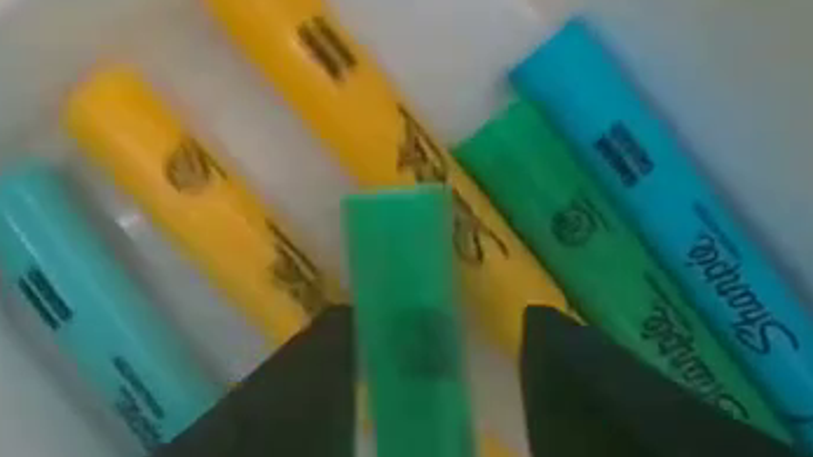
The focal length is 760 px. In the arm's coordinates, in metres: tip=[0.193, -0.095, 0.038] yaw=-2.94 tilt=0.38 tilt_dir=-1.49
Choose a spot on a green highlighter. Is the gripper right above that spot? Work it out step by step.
Green highlighter: at (408, 289)
Where the gripper would land: (432, 324)
Gap right in the image: about -0.004 m
Gap up in the image: about 0.005 m
Image right, in the arm's axes = (cos(yaw), sin(yaw)) = (cos(-2.94), sin(-2.94)) = (-0.980, -0.200)
Image up, in the arm's axes = (-sin(yaw), cos(yaw)) = (0.200, -0.980)
Move = gap right * image right + gap up * image up = -0.004 * (-0.980, -0.200) + 0.005 * (0.200, -0.980) = (0.005, -0.004) m
Target = tip + move = (0.193, -0.095) + (0.005, -0.004) = (0.198, -0.099) m
Length of the move = sqrt(0.005^2 + (-0.004)^2) = 0.006 m
Lined up (within 0.02 m)? 0.006 < 0.02, so yes
